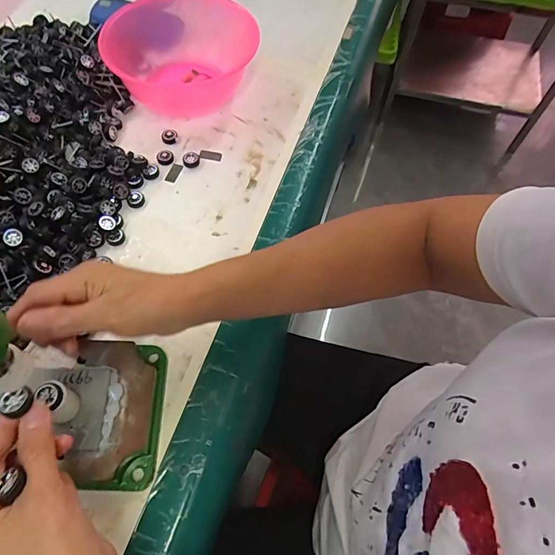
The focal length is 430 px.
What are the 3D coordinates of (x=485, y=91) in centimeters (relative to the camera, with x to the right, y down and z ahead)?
(74.1, -68.2, 162.3)

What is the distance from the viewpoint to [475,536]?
0.808ft

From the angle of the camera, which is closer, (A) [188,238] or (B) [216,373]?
(B) [216,373]

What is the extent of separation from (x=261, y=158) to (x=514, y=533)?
1.375 ft

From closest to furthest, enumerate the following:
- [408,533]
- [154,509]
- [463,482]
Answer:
[463,482], [408,533], [154,509]

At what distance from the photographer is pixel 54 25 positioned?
0.54m

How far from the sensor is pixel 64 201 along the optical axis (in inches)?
16.67

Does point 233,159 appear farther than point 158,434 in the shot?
Yes

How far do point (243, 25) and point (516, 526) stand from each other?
1.924 ft

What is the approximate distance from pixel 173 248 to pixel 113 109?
0.746 ft

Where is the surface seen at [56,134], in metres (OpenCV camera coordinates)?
(-0.272, -0.175, 0.490)

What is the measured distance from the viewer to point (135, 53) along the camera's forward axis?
56.9cm

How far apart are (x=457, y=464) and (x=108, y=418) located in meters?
0.25

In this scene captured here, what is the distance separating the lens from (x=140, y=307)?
0.994 feet

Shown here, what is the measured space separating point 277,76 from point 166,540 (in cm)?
55.2

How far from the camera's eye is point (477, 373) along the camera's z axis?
0.31 m

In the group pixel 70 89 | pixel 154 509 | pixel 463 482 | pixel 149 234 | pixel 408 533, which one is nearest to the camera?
pixel 463 482

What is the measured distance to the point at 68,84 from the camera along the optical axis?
0.51 meters

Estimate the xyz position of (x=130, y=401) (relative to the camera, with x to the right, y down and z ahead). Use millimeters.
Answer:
(-122, 101, 346)

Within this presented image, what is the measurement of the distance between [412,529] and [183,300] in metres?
0.22

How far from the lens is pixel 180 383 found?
385mm

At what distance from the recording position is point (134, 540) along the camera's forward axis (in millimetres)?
327

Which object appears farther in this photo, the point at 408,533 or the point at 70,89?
the point at 70,89
